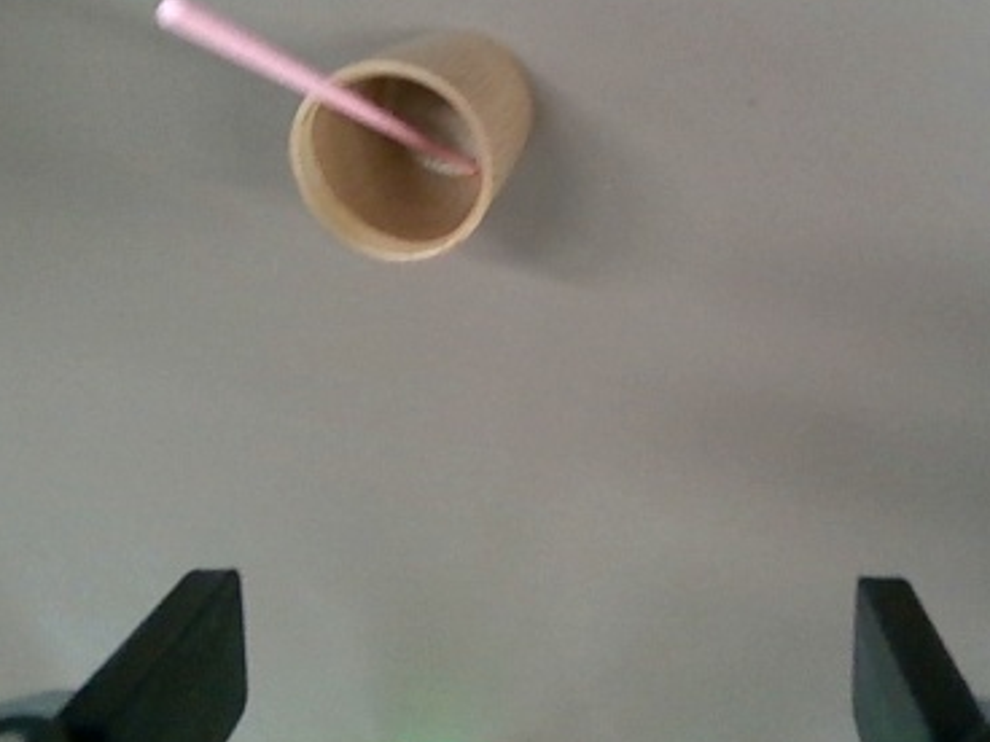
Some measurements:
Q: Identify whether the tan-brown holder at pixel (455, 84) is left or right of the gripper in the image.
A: I'm going with left.
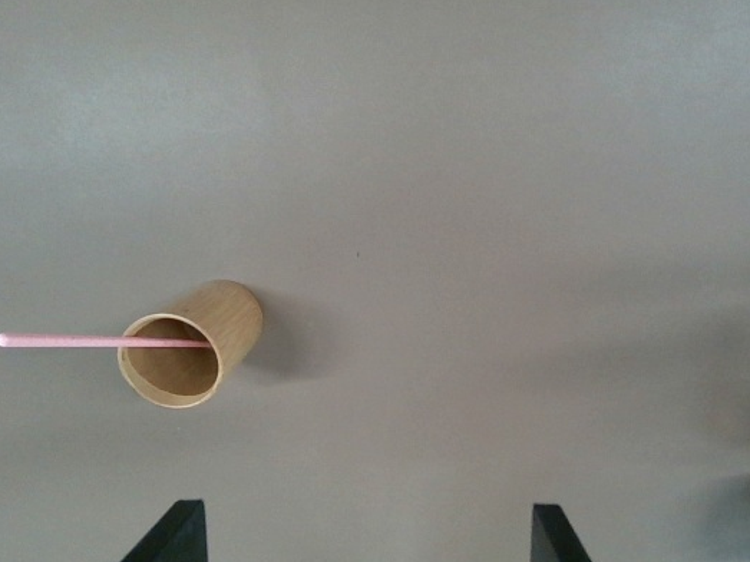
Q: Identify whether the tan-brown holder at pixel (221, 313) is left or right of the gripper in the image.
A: I'm going with left.
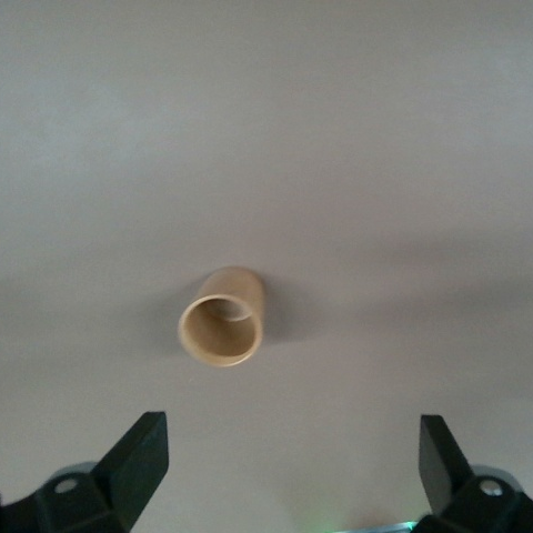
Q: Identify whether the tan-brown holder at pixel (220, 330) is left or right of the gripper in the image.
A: I'm going with left.
